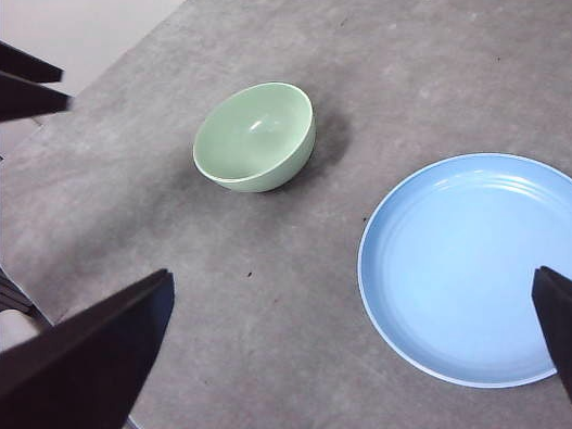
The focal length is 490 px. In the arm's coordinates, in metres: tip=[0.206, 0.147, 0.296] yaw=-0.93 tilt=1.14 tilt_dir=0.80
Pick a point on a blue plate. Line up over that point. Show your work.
Blue plate: at (491, 265)
Where the gripper would land: below the picture
Gap right in the picture ≈ 0.028 m
Gap up in the picture ≈ 0.155 m
Picture right, in the arm's axes = (cos(yaw), sin(yaw)) = (cos(-0.93), sin(-0.93)) = (0.598, -0.802)
Picture up, in the arm's axes = (-sin(yaw), cos(yaw)) = (0.802, 0.598)
Move = gap right × picture right + gap up × picture up = 0.028 × (0.598, -0.802) + 0.155 × (0.802, 0.598) = (0.141, 0.070) m
Target = tip + move = (0.206, 0.147) + (0.141, 0.070) = (0.347, 0.217) m
Length of the move = √(0.141² + 0.070²) = 0.157 m
Already lined up (within 0.02 m)? 0.157 ≥ 0.02, so no
